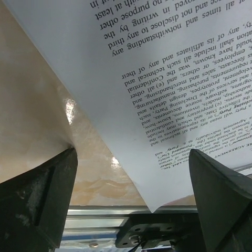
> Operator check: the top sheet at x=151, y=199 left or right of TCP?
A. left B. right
B
